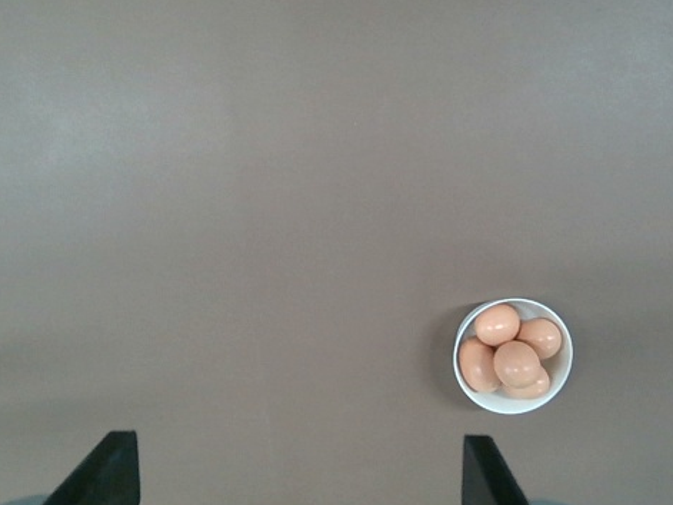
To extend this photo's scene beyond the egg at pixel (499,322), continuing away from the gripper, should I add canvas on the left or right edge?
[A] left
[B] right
B
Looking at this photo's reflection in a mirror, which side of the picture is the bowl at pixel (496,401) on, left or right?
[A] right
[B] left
B
